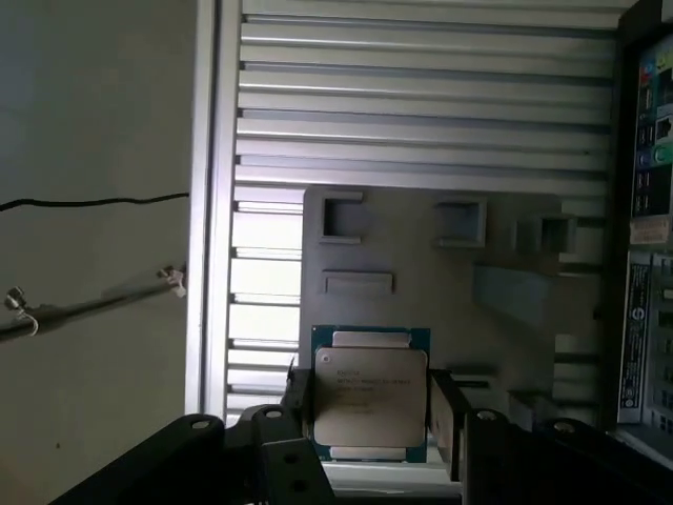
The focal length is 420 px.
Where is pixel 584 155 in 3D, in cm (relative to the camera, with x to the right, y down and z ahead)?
(21.0, -8.7, 35.1)

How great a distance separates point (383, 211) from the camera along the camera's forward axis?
1.146 ft

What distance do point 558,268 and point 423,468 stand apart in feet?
0.695

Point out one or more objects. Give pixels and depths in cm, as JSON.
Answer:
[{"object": "chip", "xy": [370, 396], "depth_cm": 15.6}, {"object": "grey tray", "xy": [421, 275], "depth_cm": 35.0}, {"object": "computer case", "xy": [646, 264], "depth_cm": 33.4}, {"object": "ribbed metal table", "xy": [421, 104], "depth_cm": 35.2}]

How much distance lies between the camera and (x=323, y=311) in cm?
35.0

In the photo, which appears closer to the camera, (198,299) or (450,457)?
(450,457)

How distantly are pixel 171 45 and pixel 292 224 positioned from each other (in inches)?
43.40

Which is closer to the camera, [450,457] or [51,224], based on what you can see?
[450,457]

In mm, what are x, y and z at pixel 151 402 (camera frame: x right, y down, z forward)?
(-549, 429, 1223)

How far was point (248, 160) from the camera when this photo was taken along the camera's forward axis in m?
0.356

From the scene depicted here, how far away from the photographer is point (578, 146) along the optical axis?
35.1 cm

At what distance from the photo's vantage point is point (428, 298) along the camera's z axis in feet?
1.150

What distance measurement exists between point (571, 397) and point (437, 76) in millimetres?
300

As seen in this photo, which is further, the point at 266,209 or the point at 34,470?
the point at 34,470

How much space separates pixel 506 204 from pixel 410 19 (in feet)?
0.579

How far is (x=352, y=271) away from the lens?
34.8 cm

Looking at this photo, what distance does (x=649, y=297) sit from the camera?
33.5 centimetres

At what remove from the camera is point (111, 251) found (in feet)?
3.934
